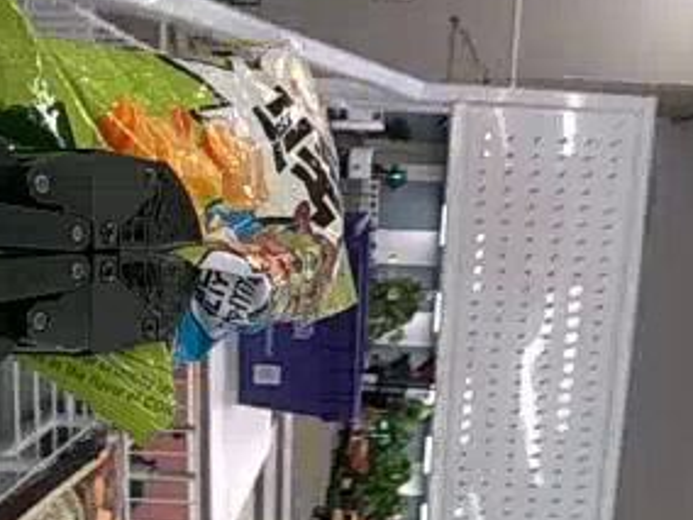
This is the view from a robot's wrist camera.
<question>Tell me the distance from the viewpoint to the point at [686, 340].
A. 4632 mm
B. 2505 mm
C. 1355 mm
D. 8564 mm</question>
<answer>B</answer>
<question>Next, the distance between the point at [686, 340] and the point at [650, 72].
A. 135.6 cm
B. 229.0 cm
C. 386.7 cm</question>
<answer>A</answer>
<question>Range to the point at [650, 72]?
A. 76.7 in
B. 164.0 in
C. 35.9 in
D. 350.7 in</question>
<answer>A</answer>
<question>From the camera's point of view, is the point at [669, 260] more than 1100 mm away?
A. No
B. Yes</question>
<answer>B</answer>
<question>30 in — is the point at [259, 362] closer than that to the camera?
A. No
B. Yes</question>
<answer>A</answer>
